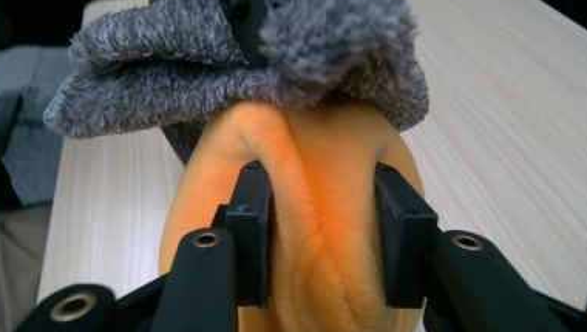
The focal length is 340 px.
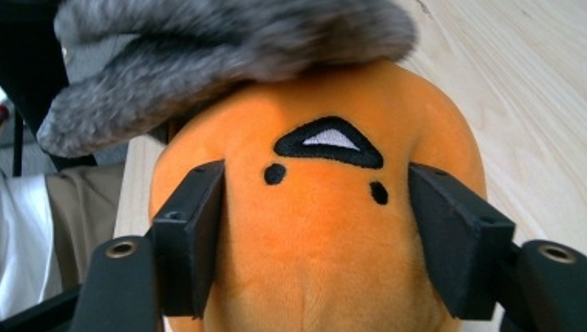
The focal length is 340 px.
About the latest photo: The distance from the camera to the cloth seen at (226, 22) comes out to nine centimetres.
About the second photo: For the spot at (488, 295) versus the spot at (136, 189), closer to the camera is the spot at (488, 295).
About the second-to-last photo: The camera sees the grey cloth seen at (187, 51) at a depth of ten centimetres.
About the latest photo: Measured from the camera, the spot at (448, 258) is eight centimetres away.
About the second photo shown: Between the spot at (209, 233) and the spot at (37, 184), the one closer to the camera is the spot at (209, 233).
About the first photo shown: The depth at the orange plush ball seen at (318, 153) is nine centimetres.
